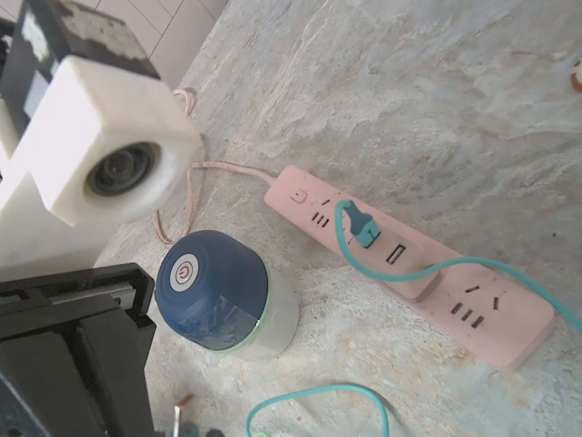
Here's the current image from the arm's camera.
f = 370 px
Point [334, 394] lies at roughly 31.1 cm from the camera.
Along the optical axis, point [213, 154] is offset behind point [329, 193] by 16.3 cm.
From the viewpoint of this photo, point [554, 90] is 33.9 cm away.
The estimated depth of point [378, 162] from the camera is 38.5 cm.
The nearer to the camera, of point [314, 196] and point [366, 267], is point [366, 267].
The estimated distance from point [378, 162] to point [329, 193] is 5.8 cm.
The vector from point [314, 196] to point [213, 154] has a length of 21.4 cm.
